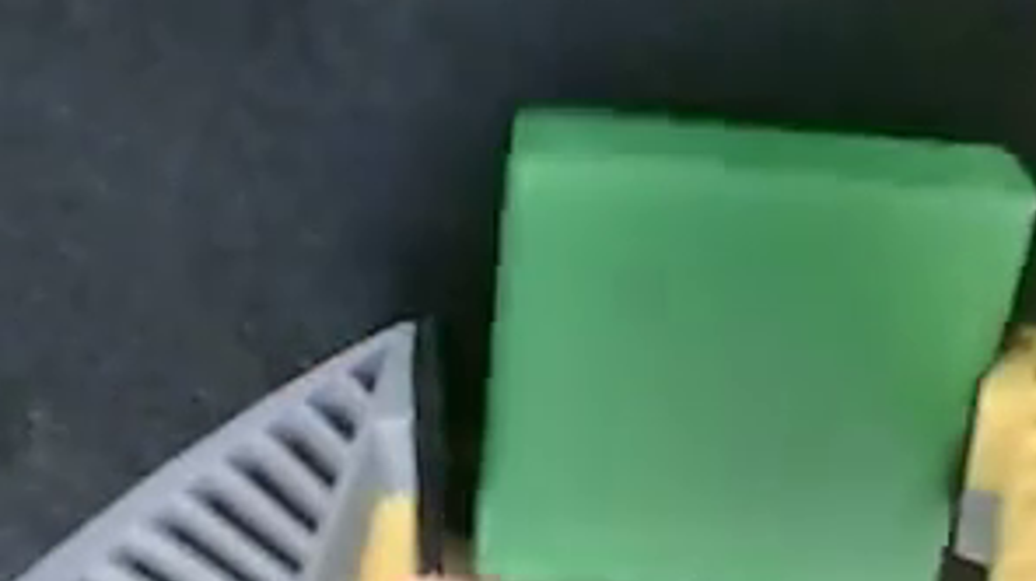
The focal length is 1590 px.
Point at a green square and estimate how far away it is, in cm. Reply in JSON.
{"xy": [747, 320], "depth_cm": 10.7}
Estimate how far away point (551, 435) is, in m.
0.111
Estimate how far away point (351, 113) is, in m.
0.110
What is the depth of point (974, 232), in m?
0.104
